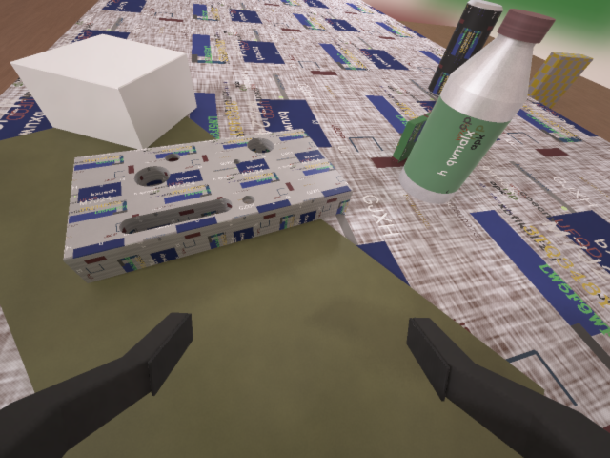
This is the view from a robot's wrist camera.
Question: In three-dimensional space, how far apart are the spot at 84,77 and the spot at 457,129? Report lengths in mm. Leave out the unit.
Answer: 329

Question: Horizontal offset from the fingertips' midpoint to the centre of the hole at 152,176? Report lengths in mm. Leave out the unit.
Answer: 171

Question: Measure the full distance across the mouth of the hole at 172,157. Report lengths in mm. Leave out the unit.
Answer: 12

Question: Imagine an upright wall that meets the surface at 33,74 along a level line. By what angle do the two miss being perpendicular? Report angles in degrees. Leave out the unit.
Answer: 90

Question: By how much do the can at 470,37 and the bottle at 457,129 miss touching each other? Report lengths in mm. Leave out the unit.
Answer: 253

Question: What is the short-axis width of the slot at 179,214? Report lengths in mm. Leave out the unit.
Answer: 15

